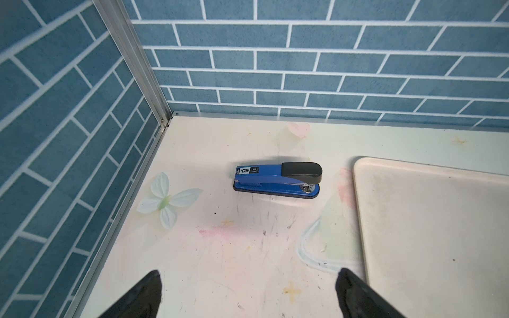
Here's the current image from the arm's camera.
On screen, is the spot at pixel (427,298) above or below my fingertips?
below
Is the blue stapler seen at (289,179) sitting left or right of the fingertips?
right
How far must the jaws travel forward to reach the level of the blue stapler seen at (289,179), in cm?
19.6
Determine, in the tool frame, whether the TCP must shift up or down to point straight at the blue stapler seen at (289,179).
down
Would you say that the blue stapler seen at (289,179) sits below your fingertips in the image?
no
